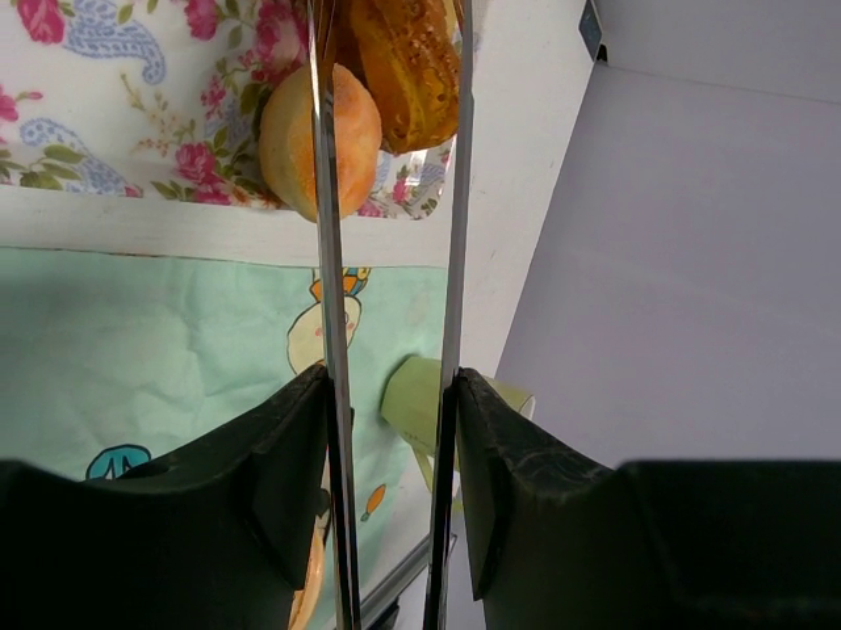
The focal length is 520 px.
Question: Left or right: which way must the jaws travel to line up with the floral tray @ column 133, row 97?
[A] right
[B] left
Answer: B

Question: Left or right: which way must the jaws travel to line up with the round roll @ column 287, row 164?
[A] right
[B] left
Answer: B

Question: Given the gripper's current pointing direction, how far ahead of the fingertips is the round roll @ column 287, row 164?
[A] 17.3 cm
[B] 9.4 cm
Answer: B

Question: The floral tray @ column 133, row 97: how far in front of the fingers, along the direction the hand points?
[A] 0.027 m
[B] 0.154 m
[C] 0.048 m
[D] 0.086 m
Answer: D

